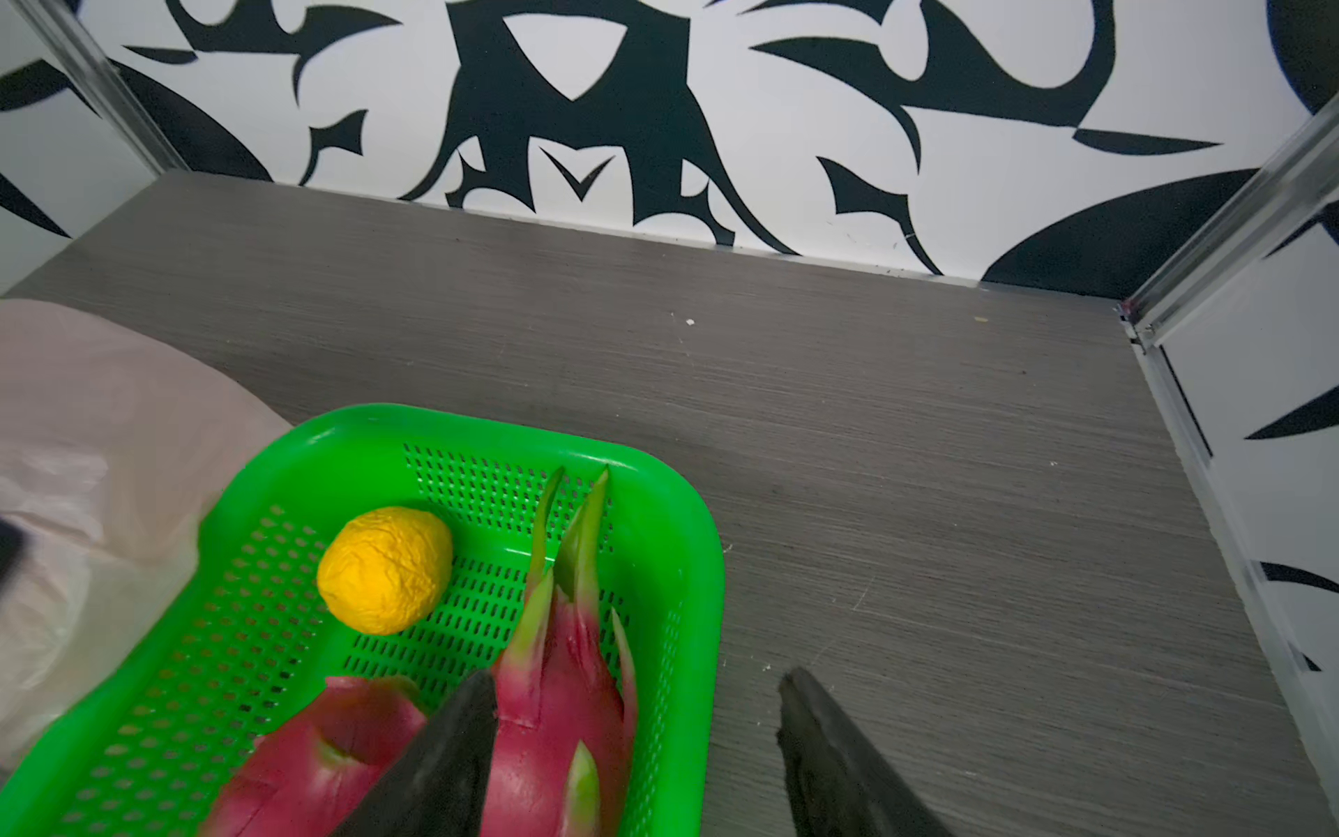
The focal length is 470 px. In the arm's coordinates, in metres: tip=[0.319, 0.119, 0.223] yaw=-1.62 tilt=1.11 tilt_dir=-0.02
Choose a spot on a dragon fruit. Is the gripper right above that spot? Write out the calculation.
Dragon fruit: at (565, 713)
Where the gripper would land: (653, 745)
Error right in the picture ≈ -0.037 m
Error up in the picture ≈ 0.011 m
Picture right, in the arm's axes = (cos(yaw), sin(yaw)) = (cos(-1.62), sin(-1.62)) = (-0.049, -0.999)
Picture up, in the arm's axes = (-sin(yaw), cos(yaw)) = (0.999, -0.049)
Move = error right × picture right + error up × picture up = -0.037 × (-0.049, -0.999) + 0.011 × (0.999, -0.049) = (0.013, 0.036) m
Goal = tip + move = (0.319, 0.119) + (0.013, 0.036) = (0.332, 0.155) m
Distance to move = √(0.013² + 0.036²) = 0.038 m
Lined up (within 0.02 m)? 0.038 ≥ 0.02, so no
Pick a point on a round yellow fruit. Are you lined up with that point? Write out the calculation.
Round yellow fruit: at (383, 577)
Where the gripper would land: (653, 745)
Error right in the picture ≈ -0.147 m
Error up in the picture ≈ 0.077 m
Picture right, in the arm's axes = (cos(yaw), sin(yaw)) = (cos(-1.62), sin(-1.62)) = (-0.049, -0.999)
Picture up, in the arm's axes = (-sin(yaw), cos(yaw)) = (0.999, -0.049)
Move = error right × picture right + error up × picture up = -0.147 × (-0.049, -0.999) + 0.077 × (0.999, -0.049) = (0.084, 0.143) m
Goal = tip + move = (0.319, 0.119) + (0.084, 0.143) = (0.403, 0.262) m
Distance to move = √(0.084² + 0.143²) = 0.166 m
Lined up (within 0.02 m)? 0.166 ≥ 0.02, so no
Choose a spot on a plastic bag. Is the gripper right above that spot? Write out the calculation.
Plastic bag: at (132, 431)
Where the gripper would land: (653, 745)
Error right in the picture ≈ -0.243 m
Error up in the picture ≈ 0.118 m
Picture right, in the arm's axes = (cos(yaw), sin(yaw)) = (cos(-1.62), sin(-1.62)) = (-0.049, -0.999)
Picture up, in the arm's axes = (-sin(yaw), cos(yaw)) = (0.999, -0.049)
Move = error right × picture right + error up × picture up = -0.243 × (-0.049, -0.999) + 0.118 × (0.999, -0.049) = (0.130, 0.237) m
Goal = tip + move = (0.319, 0.119) + (0.130, 0.237) = (0.449, 0.356) m
Distance to move = √(0.130² + 0.237²) = 0.270 m
Lined up (within 0.02 m)? 0.270 ≥ 0.02, so no
